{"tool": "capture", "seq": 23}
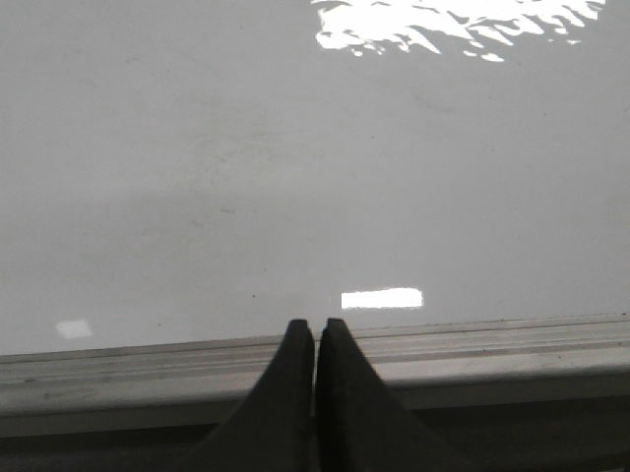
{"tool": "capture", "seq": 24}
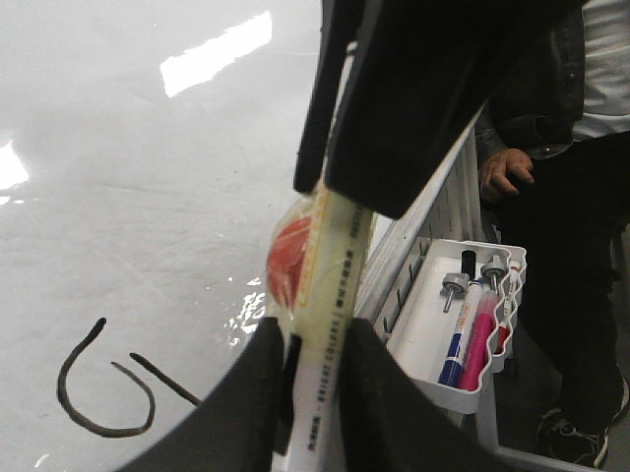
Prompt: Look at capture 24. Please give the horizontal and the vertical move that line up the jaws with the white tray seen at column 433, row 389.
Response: right: 10.1cm, then down: 20.3cm

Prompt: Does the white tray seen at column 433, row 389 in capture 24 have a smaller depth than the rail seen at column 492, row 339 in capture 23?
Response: no

